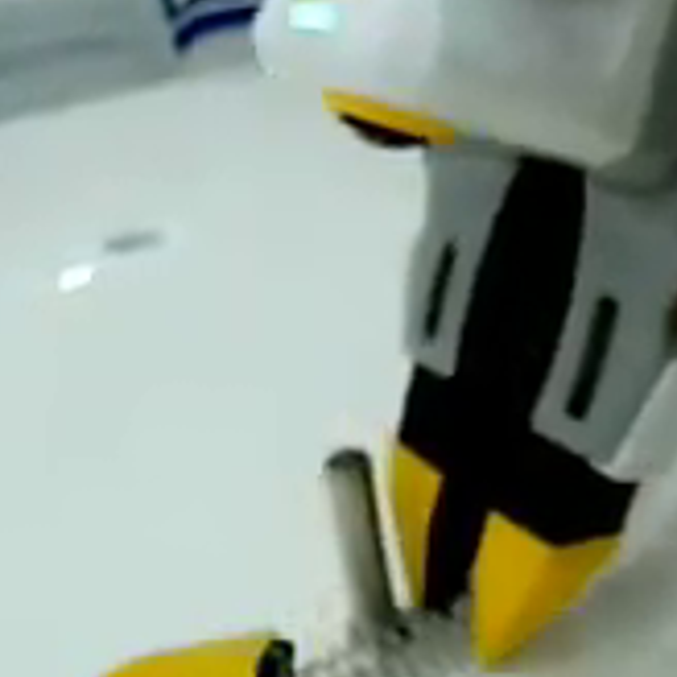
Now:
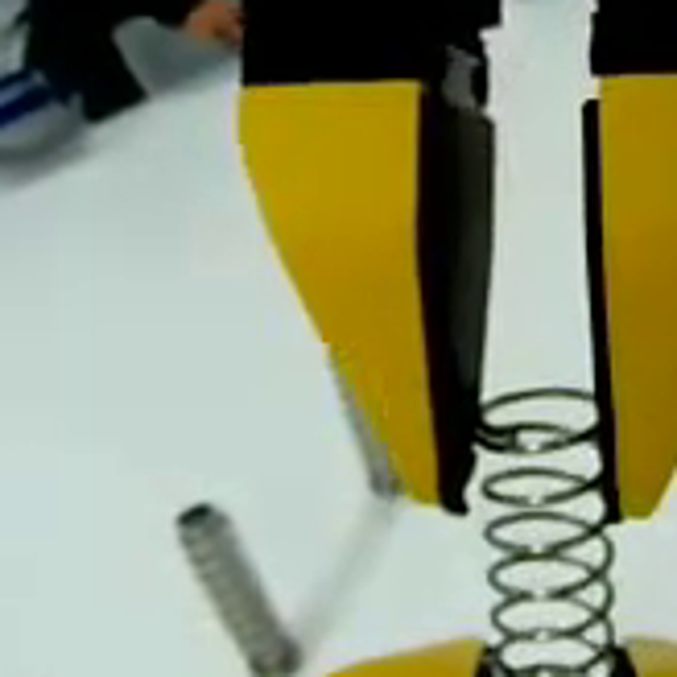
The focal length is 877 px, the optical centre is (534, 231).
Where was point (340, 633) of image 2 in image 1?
hidden
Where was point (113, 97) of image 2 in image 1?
hidden
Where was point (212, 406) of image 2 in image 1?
hidden
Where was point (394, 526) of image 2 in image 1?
hidden
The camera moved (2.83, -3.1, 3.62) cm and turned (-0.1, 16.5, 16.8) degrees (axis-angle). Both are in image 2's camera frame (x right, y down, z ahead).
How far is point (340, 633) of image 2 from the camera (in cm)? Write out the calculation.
In image 1: hidden, so can't triangulate
Estimated depth ~ 23.3 cm
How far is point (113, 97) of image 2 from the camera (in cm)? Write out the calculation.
In image 1: hidden, so can't triangulate
Estimated depth ~ 133.9 cm
